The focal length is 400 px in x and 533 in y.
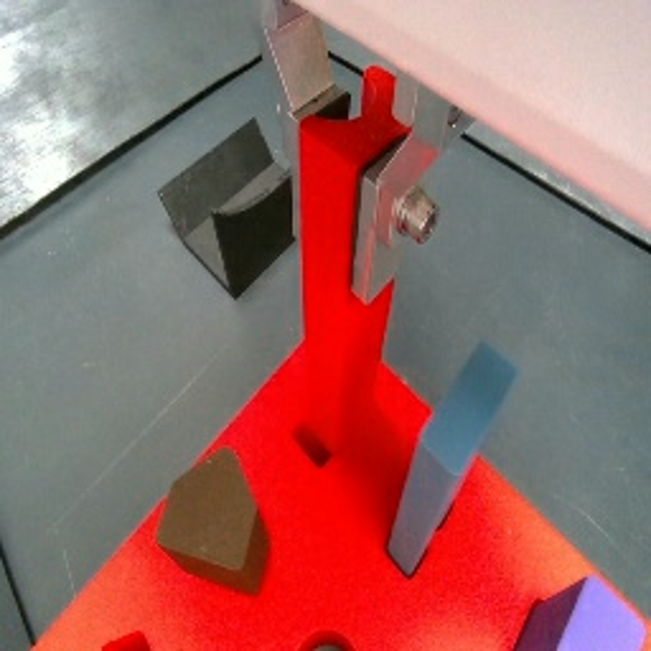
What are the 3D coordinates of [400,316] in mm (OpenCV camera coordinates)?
(70, -7, 339)

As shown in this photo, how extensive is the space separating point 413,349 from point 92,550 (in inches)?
10.01

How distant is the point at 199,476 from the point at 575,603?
0.513ft

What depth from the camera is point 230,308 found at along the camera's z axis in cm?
35.0

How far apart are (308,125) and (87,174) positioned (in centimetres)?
41.2

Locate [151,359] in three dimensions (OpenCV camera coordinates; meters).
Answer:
(-0.138, 0.020, 0.328)

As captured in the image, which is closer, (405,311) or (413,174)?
(413,174)

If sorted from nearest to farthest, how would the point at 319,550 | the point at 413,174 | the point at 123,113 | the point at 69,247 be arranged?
the point at 413,174, the point at 319,550, the point at 69,247, the point at 123,113

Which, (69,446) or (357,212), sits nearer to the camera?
(357,212)

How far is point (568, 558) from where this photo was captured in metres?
0.202

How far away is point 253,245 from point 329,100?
0.215 metres

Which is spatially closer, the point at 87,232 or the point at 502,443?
the point at 502,443

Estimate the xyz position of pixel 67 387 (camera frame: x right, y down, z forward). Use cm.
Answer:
(-20.2, 3.6, 31.9)

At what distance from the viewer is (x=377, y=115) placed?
0.413 feet

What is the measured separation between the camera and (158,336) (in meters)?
0.339

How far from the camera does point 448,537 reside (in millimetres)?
210

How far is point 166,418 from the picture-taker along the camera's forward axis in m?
0.303

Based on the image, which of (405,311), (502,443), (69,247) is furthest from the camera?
(69,247)

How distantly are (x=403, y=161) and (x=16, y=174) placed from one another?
45.1 centimetres

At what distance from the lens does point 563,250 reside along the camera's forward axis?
367 mm

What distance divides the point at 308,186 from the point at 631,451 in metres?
0.286

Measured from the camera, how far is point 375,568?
0.205m

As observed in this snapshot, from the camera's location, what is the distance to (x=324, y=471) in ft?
0.751
